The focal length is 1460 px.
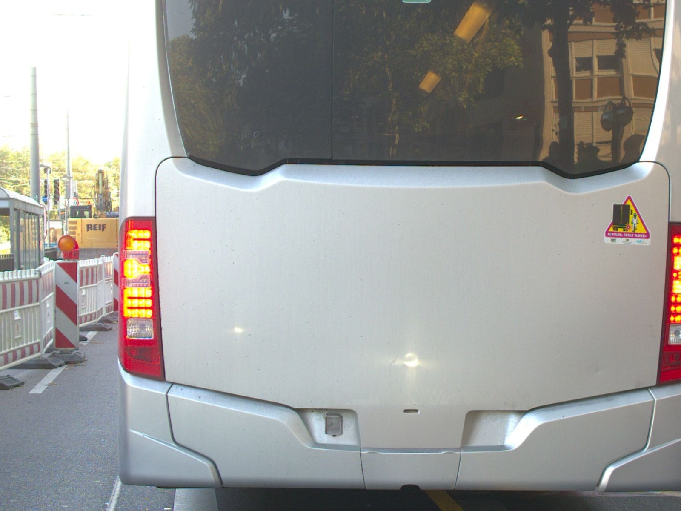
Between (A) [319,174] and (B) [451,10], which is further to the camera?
(A) [319,174]

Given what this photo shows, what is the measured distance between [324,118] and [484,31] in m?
0.77

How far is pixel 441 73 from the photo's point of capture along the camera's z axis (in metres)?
6.07

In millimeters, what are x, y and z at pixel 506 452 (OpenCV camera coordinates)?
(695, 816, 6109)

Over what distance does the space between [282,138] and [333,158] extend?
0.23m

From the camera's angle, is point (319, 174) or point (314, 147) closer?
point (314, 147)

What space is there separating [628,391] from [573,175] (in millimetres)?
926

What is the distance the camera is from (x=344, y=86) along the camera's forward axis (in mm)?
6087

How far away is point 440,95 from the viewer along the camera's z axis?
19.9ft

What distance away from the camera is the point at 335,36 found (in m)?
6.04

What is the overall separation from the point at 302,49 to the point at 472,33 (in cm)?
71

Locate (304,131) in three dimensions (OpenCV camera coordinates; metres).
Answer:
(-0.15, -0.51, 6.05)

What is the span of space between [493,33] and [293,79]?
851 millimetres

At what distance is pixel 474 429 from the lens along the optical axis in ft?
20.1

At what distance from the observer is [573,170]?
20.1 ft

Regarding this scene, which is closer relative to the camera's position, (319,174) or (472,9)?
(472,9)

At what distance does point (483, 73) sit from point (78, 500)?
3.67m

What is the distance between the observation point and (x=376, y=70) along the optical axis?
6.08m

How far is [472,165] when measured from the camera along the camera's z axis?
6.05 m

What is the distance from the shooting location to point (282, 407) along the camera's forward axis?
610cm

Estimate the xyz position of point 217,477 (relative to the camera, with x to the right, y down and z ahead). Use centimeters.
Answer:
(-51, 92, 608)
